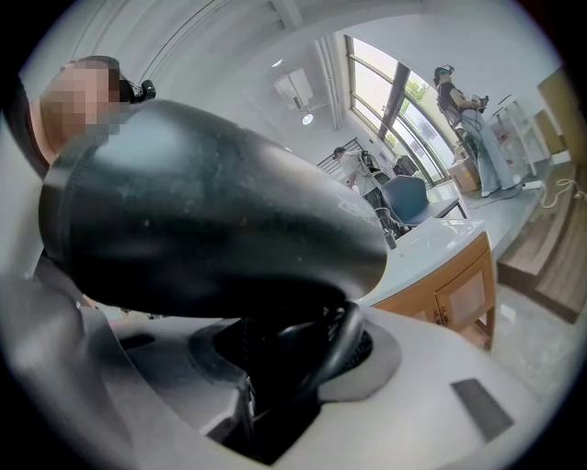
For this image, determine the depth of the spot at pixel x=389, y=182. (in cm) 110.5 centimeters
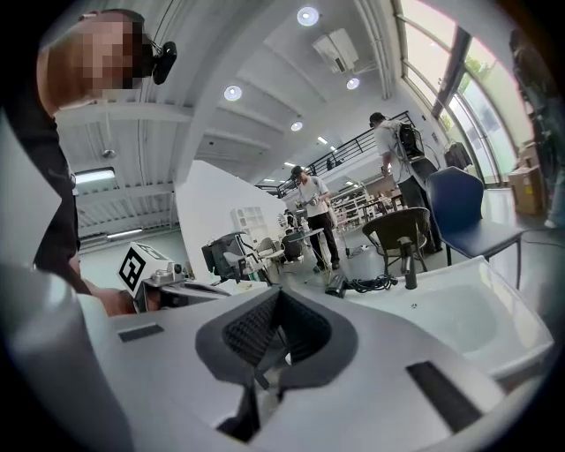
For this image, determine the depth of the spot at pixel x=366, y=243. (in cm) 249.3 centimeters
